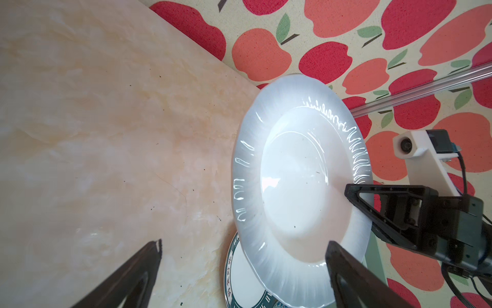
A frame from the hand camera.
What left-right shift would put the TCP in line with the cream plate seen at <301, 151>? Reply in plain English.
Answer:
Relative to the jaws, the side-to-side position of the cream plate seen at <301, 151> is 6.8 cm to the right.
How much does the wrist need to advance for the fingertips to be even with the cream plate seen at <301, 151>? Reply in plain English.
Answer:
The gripper's remaining advance to be level with the cream plate seen at <301, 151> is 11.4 cm.
